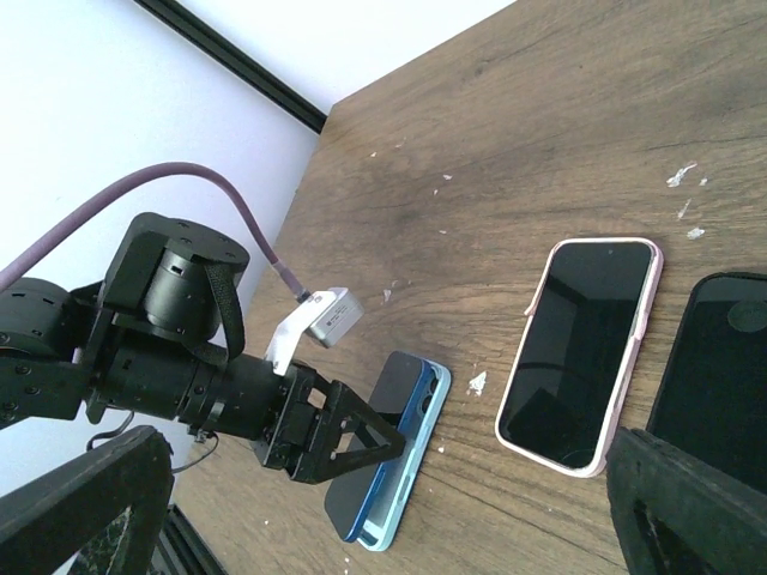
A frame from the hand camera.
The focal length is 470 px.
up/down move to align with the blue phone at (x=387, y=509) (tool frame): Down 23 cm.
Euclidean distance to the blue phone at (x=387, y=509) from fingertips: 29 cm.
